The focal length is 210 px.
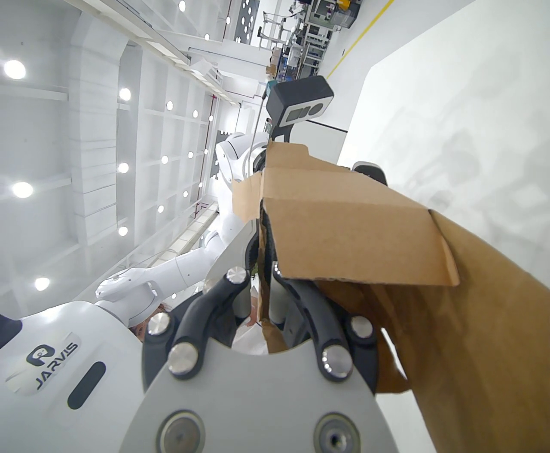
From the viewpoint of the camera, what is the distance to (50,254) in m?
3.370

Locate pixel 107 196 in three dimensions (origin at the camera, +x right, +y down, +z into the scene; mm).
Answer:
(-3393, -341, 4113)

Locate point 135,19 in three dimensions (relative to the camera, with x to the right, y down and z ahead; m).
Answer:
(-2.152, -3.072, 2.986)

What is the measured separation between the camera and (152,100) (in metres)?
4.425

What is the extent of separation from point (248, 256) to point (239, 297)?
0.022m

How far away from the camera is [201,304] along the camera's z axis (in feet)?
0.232

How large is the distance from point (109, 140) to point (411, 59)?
16.472 ft

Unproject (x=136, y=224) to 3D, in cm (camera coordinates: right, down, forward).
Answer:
(-336.2, 28.4, 502.5)

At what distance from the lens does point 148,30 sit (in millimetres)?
3311

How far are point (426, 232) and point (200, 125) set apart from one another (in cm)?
716.5

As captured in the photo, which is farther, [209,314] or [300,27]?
[300,27]

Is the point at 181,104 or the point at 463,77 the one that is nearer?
the point at 463,77

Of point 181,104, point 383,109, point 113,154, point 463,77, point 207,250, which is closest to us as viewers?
point 463,77

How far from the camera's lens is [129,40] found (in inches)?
141.64

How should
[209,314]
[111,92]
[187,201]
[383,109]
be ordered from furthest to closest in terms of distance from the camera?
1. [187,201]
2. [111,92]
3. [383,109]
4. [209,314]

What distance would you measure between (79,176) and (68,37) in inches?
85.95

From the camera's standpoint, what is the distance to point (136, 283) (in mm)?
482

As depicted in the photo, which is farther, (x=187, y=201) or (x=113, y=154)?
(x=187, y=201)

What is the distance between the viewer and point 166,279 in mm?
511

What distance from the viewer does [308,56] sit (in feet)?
11.948

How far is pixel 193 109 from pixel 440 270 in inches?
272.78

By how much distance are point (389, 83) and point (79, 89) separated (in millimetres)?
4622

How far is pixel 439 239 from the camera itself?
76 mm
